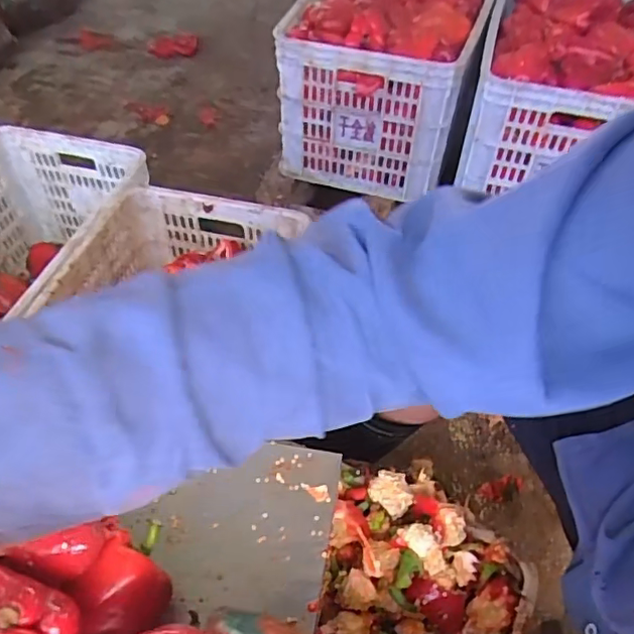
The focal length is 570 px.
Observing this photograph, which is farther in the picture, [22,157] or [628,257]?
[22,157]

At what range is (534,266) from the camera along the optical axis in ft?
0.78

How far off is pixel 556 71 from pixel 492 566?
846 mm

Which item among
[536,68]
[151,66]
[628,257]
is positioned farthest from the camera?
[151,66]

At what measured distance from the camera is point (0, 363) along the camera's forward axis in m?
0.20

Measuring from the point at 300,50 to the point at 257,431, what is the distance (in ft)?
3.31

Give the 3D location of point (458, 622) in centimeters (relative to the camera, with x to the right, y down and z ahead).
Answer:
(14.2, 30.9, 55.0)

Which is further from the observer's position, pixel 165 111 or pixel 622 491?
pixel 165 111

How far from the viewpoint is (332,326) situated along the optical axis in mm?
256

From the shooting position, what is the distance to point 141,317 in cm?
22.6

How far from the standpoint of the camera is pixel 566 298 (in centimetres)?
23.8

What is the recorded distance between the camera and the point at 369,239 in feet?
0.87

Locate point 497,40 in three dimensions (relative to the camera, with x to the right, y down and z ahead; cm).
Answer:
(32.6, -49.6, 110.6)

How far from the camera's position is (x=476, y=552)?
57.6 centimetres

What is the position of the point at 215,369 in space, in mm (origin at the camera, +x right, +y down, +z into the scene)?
(-43, 23, 237)

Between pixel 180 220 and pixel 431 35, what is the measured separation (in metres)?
0.57

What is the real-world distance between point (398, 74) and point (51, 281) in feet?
2.29

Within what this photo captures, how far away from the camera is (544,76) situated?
1029 mm

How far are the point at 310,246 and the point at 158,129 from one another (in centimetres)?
165.6

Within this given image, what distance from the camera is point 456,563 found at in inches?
22.30

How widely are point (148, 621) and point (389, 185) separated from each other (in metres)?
1.01

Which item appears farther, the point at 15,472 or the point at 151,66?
the point at 151,66

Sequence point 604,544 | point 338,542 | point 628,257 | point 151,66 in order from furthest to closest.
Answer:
point 151,66 > point 338,542 > point 604,544 > point 628,257
